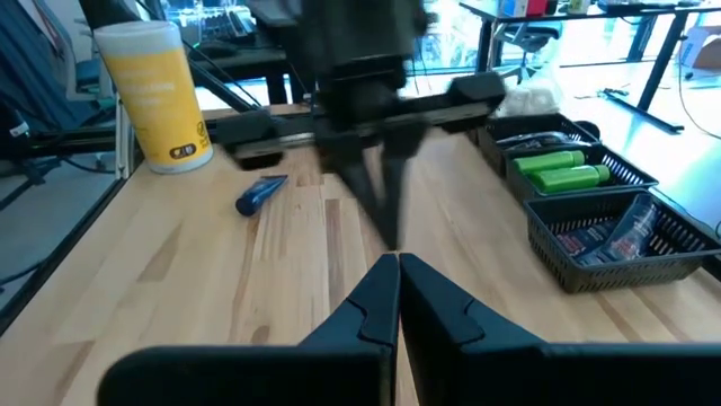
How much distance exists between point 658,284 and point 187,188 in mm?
614

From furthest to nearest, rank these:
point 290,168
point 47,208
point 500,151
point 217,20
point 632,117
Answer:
point 632,117, point 47,208, point 217,20, point 290,168, point 500,151

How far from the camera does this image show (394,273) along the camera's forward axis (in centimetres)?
8.9

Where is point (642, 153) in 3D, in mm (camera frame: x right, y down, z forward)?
(1739, -309, 2300)

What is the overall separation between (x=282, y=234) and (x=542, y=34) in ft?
10.867

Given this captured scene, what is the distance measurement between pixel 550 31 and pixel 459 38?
76.6 centimetres

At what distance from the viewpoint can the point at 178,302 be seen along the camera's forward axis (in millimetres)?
377

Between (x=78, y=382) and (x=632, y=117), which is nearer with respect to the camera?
(x=78, y=382)

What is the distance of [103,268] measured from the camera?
0.419 metres

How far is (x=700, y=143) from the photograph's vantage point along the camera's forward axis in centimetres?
237.3

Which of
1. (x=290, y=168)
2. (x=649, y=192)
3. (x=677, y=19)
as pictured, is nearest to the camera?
(x=649, y=192)

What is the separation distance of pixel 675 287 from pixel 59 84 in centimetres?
294.0

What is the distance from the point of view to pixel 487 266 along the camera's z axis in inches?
16.16

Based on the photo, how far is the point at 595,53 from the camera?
3.561 metres

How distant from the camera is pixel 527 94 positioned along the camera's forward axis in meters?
0.602

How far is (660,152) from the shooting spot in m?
2.300

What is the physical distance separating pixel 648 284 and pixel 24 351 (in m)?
0.610

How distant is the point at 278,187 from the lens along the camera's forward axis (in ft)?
1.806

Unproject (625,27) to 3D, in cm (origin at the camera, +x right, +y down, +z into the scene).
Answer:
(245.8, -167.0, 346.3)

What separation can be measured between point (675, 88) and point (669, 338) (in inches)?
153.41

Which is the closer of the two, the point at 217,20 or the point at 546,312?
the point at 546,312

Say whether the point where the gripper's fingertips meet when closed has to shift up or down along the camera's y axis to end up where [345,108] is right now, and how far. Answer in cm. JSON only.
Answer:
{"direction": "up", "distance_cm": 7.6}

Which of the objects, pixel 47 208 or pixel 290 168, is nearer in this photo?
pixel 290 168

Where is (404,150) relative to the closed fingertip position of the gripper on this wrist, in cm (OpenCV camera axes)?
(1.2, -5.1, 11.8)

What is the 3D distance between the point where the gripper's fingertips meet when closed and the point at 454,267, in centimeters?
31.8

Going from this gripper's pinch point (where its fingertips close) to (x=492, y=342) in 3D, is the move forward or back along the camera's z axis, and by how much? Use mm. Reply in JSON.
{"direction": "back", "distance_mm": 51}

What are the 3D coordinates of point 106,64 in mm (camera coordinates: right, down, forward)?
(-366, -193, 508)
